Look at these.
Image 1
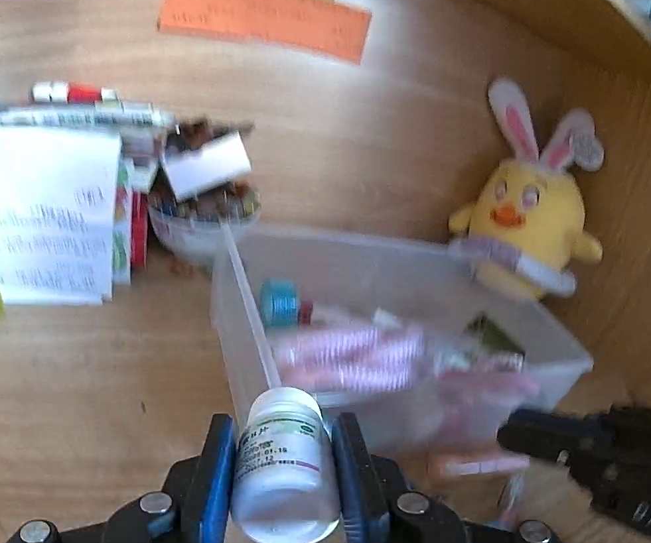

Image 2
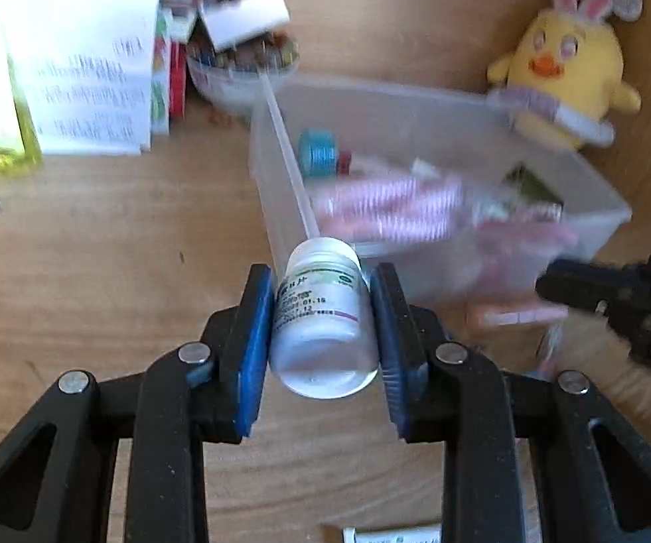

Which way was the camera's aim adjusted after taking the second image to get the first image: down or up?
Up.
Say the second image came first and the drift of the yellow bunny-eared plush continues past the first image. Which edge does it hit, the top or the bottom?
The bottom.
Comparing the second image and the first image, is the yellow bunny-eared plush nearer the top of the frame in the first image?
No.
